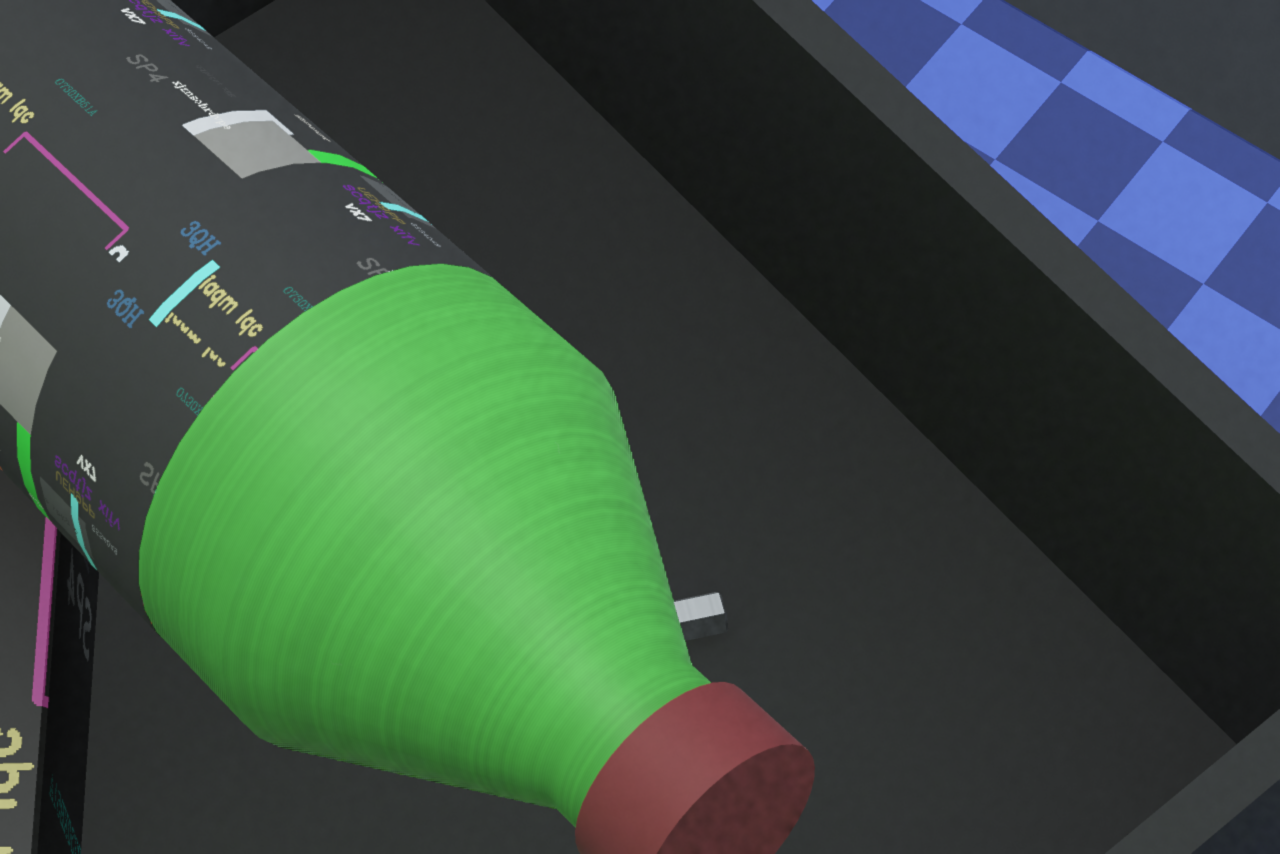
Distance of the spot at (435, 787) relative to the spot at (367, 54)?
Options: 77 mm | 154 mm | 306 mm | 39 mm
154 mm
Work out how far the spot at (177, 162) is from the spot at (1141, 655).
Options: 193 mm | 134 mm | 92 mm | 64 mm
193 mm
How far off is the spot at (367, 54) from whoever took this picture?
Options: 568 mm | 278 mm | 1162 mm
568 mm
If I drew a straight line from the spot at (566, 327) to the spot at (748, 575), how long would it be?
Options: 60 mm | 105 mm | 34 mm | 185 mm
60 mm
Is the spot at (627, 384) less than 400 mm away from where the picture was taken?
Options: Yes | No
No
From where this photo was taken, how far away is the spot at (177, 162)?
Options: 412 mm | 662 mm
412 mm
